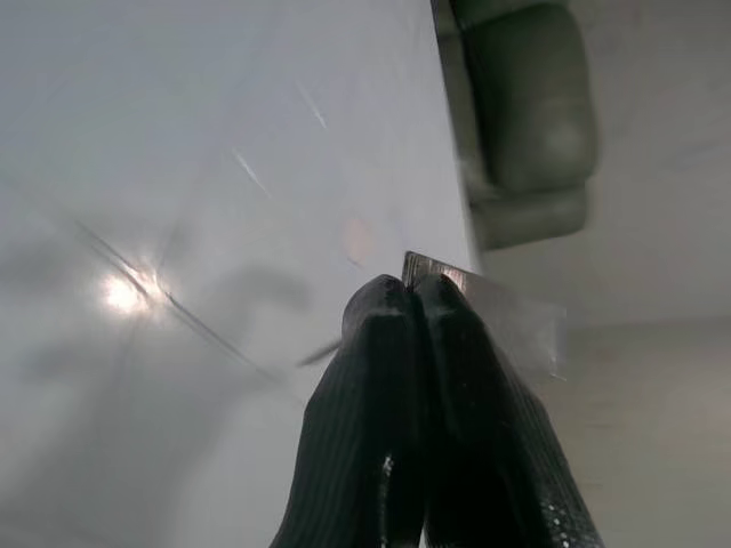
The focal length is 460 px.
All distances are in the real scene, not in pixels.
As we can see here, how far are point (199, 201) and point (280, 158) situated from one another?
0.087 meters

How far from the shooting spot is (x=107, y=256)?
206 mm

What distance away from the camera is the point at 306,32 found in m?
0.379

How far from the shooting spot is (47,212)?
186 millimetres

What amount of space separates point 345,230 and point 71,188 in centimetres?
22.5

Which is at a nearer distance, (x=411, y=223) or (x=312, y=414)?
(x=312, y=414)

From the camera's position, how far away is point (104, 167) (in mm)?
209

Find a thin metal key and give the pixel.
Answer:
(440, 271)

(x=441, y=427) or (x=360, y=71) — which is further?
(x=360, y=71)

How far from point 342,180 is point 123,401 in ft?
0.828

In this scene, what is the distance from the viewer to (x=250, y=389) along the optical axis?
0.892ft

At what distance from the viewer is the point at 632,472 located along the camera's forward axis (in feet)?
2.771

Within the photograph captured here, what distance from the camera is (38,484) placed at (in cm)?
17.2

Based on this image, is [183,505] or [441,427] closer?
[441,427]

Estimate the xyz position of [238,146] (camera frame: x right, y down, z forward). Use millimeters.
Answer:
(-77, -76, 289)

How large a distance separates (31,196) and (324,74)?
0.895ft

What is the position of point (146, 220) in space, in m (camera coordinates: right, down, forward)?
(-0.104, -0.023, 0.225)

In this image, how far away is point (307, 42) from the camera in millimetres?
378
